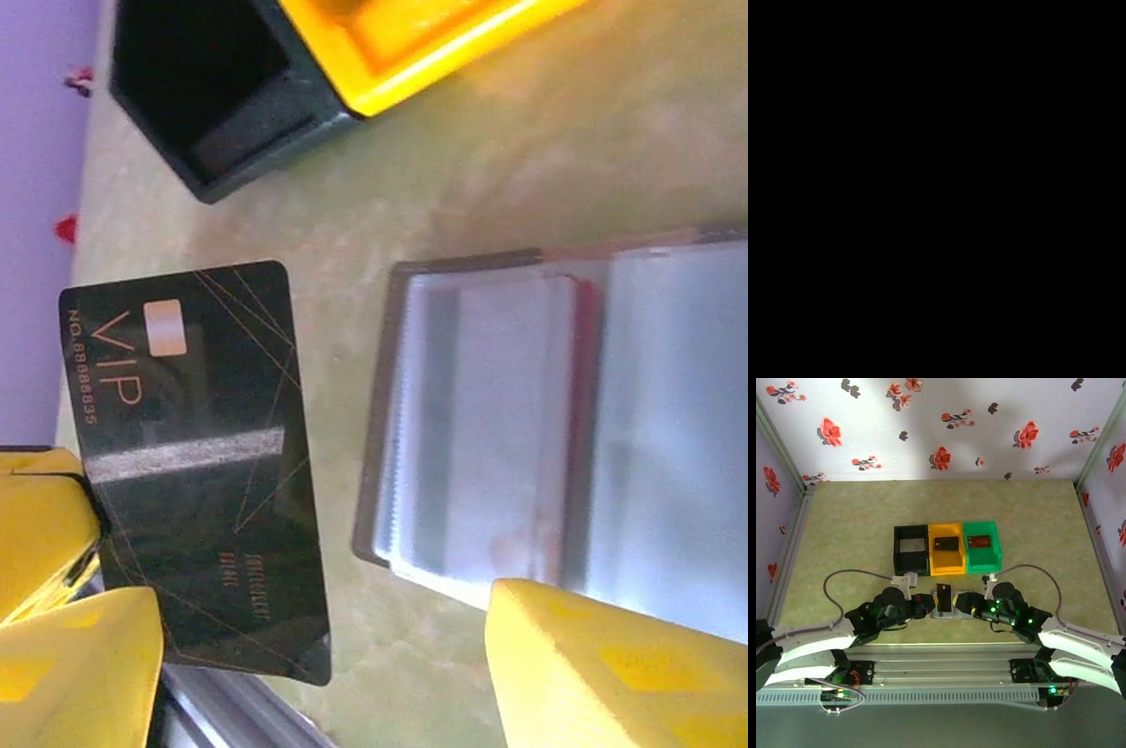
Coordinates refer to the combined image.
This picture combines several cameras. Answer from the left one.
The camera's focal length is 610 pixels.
**Question:** Do you know how far the fingertips are from the card holder @ column 543, row 422? Tell me briefly.
**Answer:** Roughly 0.088 m.

**Question:** What's the planar correction from the current tool axis to the dark VIP card @ column 202, row 470? Tell me briefly.
**Answer:** I'd say 0.025 m to the left and 0.002 m up.

**Question:** Ignoring left-right and up-down, how far ahead of the fingers along the approach axis is the dark VIP card @ column 202, row 470? Tell me briefly.
**Answer:** Close to 0.036 m.

